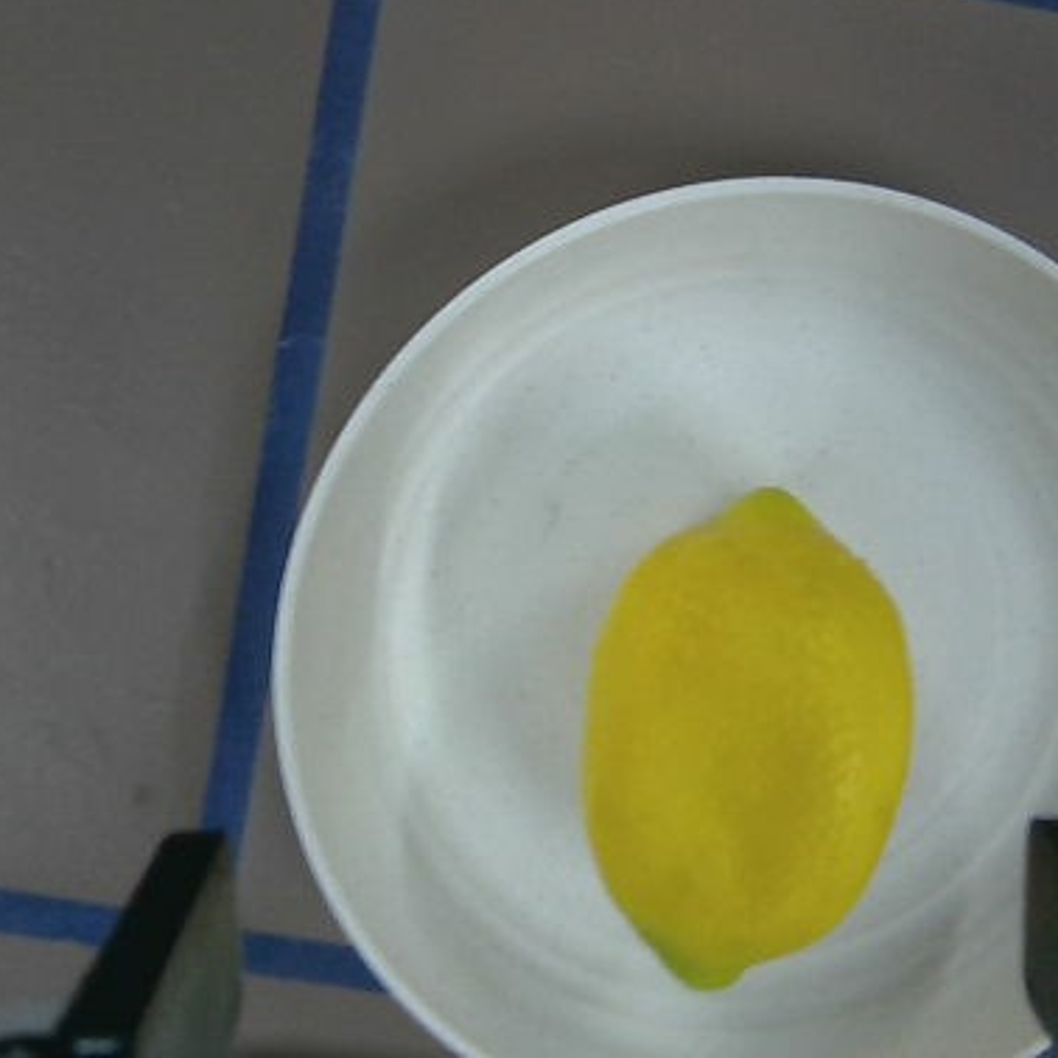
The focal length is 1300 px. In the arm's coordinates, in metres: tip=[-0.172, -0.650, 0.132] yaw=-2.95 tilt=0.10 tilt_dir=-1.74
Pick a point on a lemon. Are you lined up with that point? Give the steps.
Lemon: at (748, 743)
Going straight down, the gripper lands at: (563, 645)
Gap right in the image: about 0.028 m
Gap up in the image: about -0.006 m
Image right, in the arm's axes = (cos(yaw), sin(yaw)) = (cos(-2.95), sin(-2.95)) = (-0.982, -0.190)
Image up, in the arm's axes = (-sin(yaw), cos(yaw)) = (0.190, -0.982)
Move = gap right * image right + gap up * image up = 0.028 * (-0.982, -0.190) + (-0.006) * (0.190, -0.982) = (-0.029, 0.001) m
Goal = tip + move = (-0.172, -0.650) + (-0.029, 0.001) = (-0.201, -0.649) m
Distance to move = sqrt((-0.029)^2 + 0.001^2) = 0.029 m
Lined up (within 0.02 m)? 0.029 >= 0.02, so no
